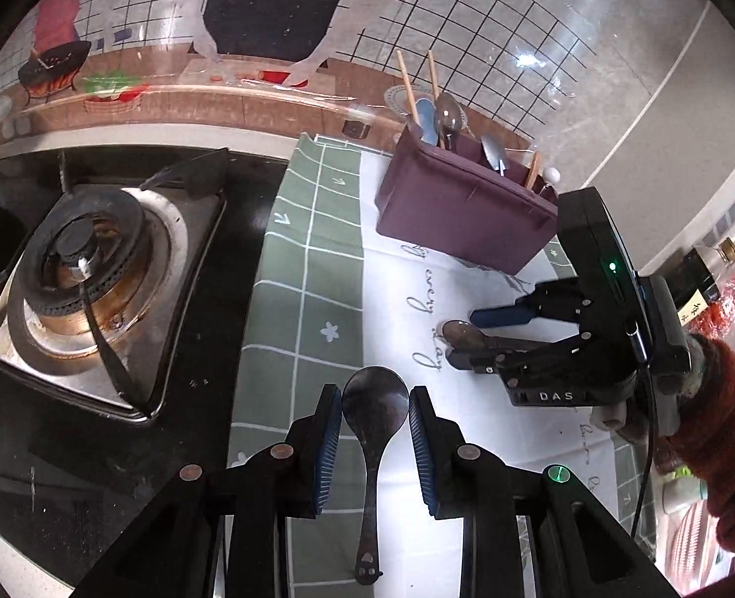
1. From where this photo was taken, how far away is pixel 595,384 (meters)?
0.127
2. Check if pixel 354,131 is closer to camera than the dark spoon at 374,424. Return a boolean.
false
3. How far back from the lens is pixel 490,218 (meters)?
0.265
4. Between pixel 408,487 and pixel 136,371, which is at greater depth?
pixel 408,487
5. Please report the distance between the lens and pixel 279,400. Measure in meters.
0.166
